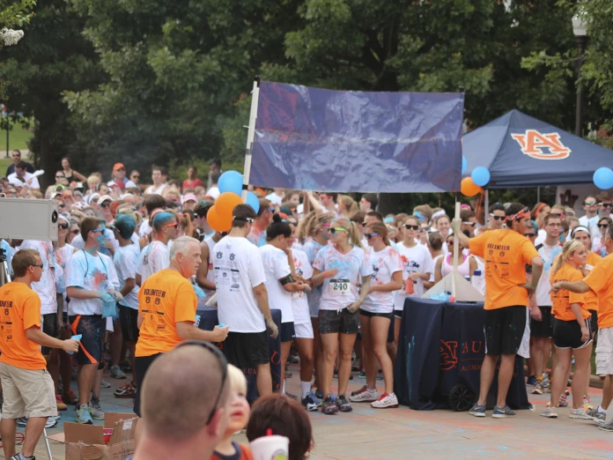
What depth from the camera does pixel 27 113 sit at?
97.4ft

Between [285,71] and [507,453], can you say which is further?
[285,71]

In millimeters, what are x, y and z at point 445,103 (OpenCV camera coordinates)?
(1715, -1563, 11548)

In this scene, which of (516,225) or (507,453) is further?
(516,225)

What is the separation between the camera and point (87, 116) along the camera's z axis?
24957mm

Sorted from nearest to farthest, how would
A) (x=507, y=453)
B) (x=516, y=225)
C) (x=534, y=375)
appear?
(x=507, y=453) < (x=516, y=225) < (x=534, y=375)

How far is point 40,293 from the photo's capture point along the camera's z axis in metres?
9.51

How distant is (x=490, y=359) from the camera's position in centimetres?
1010

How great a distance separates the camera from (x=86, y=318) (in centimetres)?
953

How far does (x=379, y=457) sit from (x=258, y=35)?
16761 mm

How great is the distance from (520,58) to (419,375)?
14271mm

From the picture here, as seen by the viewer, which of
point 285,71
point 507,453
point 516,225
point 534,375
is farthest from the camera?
point 285,71

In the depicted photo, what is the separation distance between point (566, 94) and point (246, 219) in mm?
16693

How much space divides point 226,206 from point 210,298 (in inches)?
37.8

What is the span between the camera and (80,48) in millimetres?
29255

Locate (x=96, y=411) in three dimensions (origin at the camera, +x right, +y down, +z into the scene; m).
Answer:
(-2.19, 1.89, 9.80)

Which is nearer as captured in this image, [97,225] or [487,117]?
[97,225]

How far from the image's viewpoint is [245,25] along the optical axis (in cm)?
2396

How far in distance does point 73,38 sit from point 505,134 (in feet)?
52.8

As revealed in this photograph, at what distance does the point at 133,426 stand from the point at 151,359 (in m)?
0.85

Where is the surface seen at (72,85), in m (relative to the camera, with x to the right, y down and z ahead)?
(-7.18, -4.45, 28.85)

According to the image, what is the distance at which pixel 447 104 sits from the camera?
1155 centimetres

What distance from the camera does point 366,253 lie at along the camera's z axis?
35.4 feet
